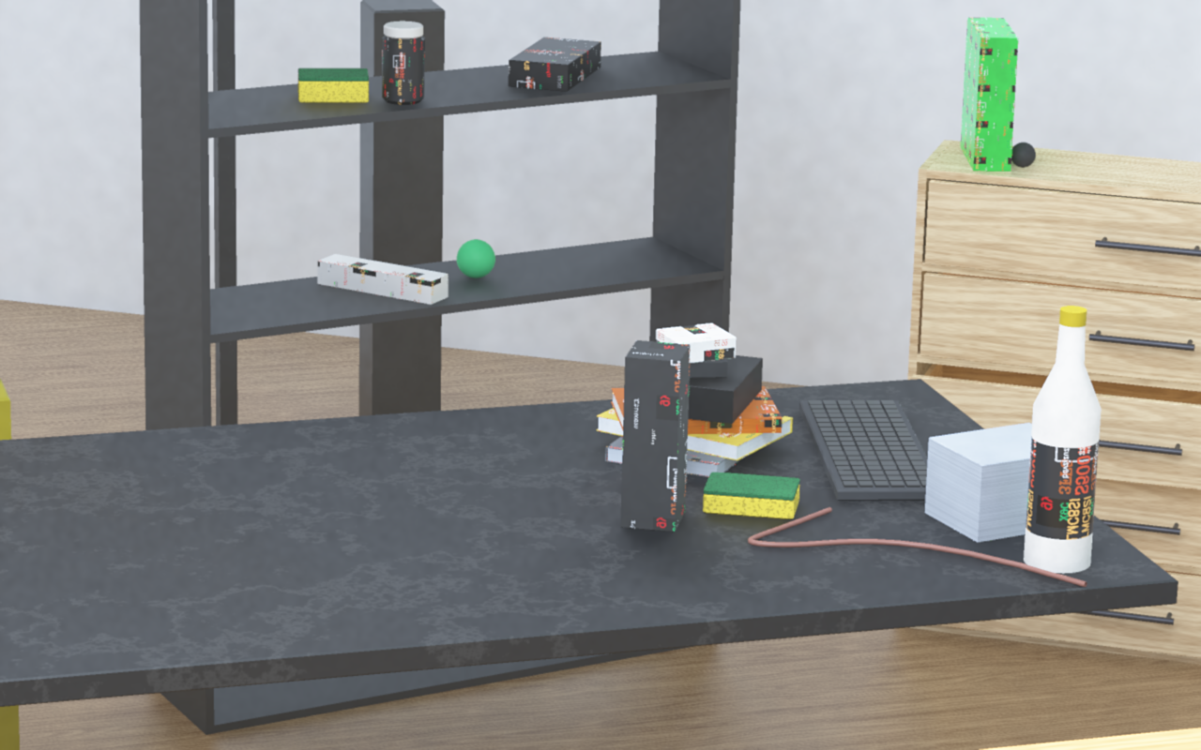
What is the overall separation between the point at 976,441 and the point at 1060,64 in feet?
8.52

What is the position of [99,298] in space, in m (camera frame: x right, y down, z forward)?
(-1.040, -0.159, 7.349)

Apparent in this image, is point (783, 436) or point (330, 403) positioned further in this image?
point (330, 403)

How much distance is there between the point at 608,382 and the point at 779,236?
17.40 inches

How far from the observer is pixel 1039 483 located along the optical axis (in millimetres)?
4000

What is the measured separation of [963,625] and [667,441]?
1.69 meters

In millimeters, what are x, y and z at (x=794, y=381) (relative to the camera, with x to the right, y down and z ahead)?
(382, 12, 6966)

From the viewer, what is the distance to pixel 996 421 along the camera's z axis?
549.2cm

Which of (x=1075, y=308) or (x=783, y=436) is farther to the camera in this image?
(x=783, y=436)

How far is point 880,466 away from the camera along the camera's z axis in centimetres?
432.4

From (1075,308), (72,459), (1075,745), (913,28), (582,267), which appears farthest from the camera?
(913,28)

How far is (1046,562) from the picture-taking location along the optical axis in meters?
4.02

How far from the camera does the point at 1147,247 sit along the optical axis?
5.38m

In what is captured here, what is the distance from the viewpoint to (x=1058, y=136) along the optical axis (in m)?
6.68

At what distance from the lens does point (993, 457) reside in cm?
411.0

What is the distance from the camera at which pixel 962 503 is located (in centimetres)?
412.7

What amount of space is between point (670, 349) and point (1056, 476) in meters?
0.47
